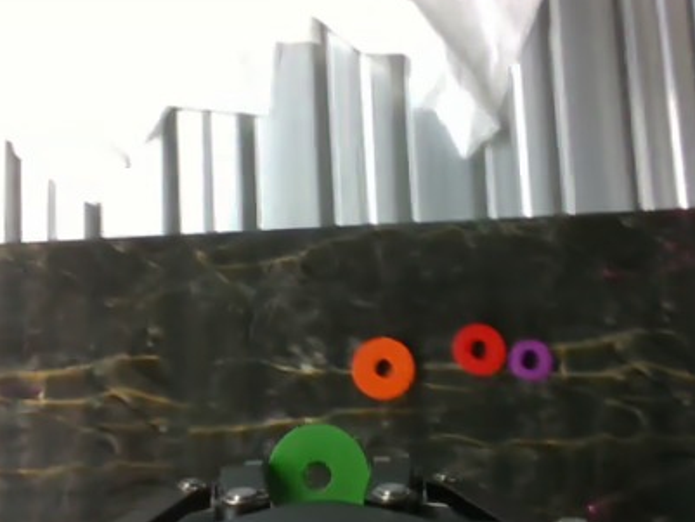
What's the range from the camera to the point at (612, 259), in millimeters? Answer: roughly 401 millimeters
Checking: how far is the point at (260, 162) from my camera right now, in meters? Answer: roughly 0.404 meters
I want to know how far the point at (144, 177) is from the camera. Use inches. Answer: roughly 15.8 inches
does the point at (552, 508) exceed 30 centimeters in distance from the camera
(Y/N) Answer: Y
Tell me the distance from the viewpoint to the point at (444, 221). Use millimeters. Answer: roughly 402 millimeters
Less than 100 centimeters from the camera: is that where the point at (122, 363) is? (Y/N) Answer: Y
